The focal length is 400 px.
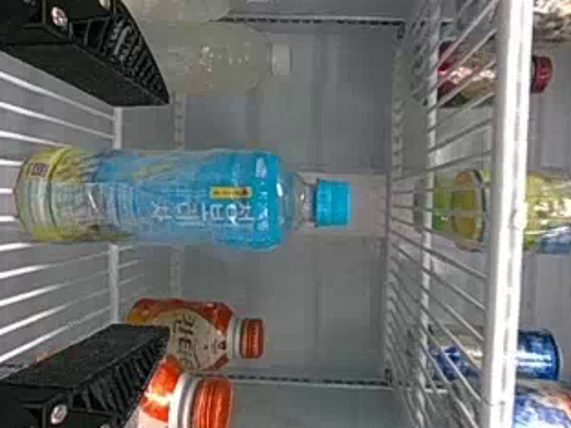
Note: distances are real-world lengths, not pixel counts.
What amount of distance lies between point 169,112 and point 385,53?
294 millimetres

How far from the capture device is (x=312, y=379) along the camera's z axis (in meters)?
0.521

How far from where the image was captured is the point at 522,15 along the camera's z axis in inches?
6.93

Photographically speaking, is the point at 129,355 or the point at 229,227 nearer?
the point at 129,355

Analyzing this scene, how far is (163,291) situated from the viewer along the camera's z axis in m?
0.524

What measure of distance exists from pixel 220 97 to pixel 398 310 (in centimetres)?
35.9

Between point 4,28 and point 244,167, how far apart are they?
152 mm

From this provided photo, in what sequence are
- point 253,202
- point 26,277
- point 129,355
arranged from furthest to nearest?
point 26,277, point 253,202, point 129,355

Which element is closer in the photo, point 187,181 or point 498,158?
point 498,158

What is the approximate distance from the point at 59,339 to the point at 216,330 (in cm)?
12.8

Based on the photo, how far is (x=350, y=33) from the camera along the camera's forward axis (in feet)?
1.694

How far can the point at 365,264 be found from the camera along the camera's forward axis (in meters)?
0.535

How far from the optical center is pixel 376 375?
0.522 metres

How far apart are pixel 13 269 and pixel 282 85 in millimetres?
382

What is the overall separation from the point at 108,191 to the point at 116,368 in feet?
0.438

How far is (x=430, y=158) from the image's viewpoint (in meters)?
0.339

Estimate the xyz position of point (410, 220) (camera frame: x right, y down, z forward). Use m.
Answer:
(0.144, 0.007, 0.448)

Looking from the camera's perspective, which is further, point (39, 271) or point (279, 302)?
point (279, 302)

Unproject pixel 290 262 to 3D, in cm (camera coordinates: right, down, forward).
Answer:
(0.7, 6.6, 54.4)

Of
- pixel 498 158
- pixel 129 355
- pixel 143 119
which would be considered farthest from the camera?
pixel 143 119

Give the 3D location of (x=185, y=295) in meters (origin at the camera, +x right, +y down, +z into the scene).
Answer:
(-0.135, 0.111, 0.554)

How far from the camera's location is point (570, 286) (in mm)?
512

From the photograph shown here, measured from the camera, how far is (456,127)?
519 mm
